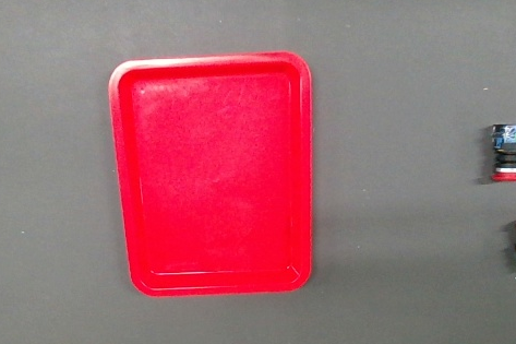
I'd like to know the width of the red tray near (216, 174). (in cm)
approximately 27.0 centimeters
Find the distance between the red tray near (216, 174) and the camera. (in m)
approximately 0.606 meters
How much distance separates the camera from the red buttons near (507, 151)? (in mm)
approximately 570 millimeters
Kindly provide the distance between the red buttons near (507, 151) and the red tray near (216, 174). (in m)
approximately 0.399 meters
